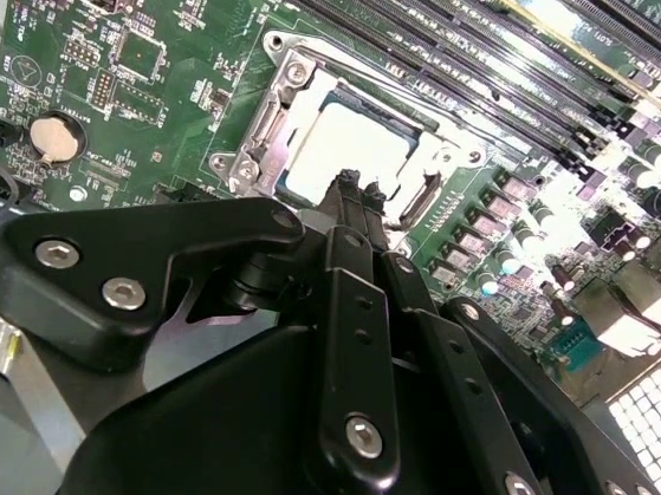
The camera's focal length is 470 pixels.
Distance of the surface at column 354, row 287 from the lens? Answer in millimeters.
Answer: 96 millimeters
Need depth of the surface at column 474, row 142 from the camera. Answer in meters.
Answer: 0.196 meters
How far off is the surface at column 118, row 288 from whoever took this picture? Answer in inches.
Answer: 2.8 inches
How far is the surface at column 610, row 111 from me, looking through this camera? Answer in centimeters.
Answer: 18.3 centimeters
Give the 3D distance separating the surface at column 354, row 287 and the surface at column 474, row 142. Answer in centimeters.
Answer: 12.5 centimeters
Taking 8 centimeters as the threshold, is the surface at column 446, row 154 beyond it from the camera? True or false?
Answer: True
